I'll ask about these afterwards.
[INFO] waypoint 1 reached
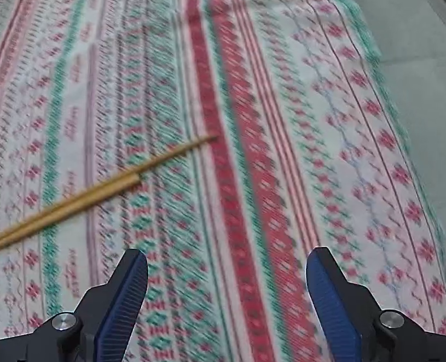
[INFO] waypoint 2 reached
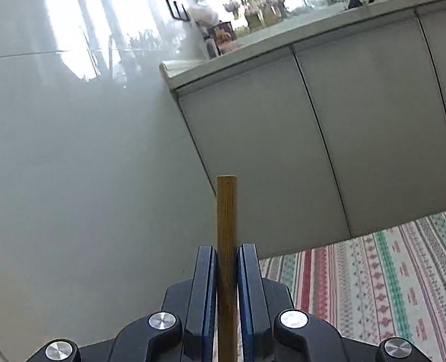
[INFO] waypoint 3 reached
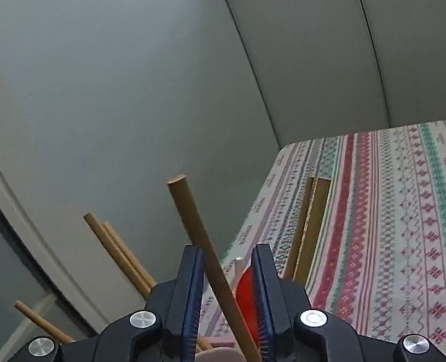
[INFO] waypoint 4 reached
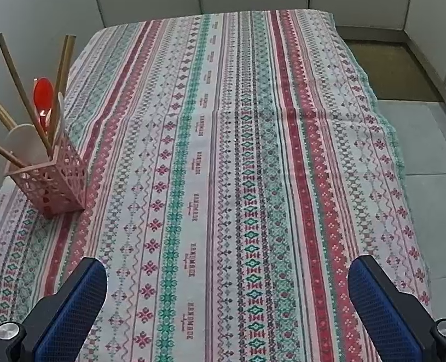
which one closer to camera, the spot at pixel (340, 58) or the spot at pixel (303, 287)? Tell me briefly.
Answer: Going with the spot at pixel (303, 287).
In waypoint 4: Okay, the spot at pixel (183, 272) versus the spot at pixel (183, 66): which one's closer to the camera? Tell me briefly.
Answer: Should be the spot at pixel (183, 272).
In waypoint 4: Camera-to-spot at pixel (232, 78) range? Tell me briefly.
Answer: Estimated at 59.2 centimetres.
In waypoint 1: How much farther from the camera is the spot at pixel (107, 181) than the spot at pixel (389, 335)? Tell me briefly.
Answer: About 20.2 centimetres.
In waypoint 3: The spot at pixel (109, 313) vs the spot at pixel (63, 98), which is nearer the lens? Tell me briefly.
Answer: Should be the spot at pixel (109, 313).
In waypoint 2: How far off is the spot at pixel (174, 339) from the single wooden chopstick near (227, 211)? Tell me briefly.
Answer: Around 5.4 centimetres, point to point.
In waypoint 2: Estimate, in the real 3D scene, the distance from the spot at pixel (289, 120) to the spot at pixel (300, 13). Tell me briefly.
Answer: 75.6 centimetres or so.
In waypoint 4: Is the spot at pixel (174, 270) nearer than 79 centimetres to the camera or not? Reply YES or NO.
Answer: YES
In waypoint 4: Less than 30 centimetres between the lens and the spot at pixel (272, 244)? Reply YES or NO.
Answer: NO
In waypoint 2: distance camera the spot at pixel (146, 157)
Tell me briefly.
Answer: Roughly 84.7 centimetres from the viewpoint.
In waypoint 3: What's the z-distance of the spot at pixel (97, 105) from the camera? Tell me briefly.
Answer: Roughly 53.8 centimetres.
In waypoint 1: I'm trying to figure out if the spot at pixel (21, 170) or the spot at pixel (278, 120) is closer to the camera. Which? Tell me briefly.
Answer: The spot at pixel (278, 120).
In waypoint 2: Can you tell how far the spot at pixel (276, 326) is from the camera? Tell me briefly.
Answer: 7.7 centimetres.
